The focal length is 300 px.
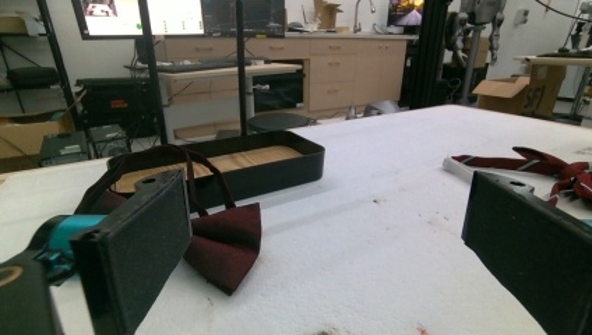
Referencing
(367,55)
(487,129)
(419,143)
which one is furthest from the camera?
(367,55)

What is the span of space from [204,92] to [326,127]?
85.78 inches

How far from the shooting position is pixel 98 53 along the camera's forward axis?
8.220ft

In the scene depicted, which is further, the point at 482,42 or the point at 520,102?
the point at 482,42

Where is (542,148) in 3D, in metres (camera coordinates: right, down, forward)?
(0.337, -0.026, 0.411)

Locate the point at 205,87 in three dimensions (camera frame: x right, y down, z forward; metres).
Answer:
(-0.732, -0.650, 2.452)

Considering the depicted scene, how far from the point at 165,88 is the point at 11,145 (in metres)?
1.121

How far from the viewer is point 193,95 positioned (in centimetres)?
243.8

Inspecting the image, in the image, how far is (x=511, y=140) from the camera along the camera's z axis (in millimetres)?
445

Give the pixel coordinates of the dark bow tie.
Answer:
(225, 242)

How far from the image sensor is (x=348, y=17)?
3.210 metres

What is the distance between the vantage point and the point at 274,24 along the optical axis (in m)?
1.927

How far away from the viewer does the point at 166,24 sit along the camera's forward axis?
5.039 ft

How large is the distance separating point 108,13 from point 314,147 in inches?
58.71

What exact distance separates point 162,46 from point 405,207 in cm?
248.2

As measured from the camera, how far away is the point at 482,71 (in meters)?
3.568

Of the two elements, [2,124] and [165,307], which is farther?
[2,124]

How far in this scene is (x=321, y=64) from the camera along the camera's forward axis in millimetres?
3015

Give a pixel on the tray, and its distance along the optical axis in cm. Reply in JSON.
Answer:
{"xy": [279, 173], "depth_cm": 28.7}
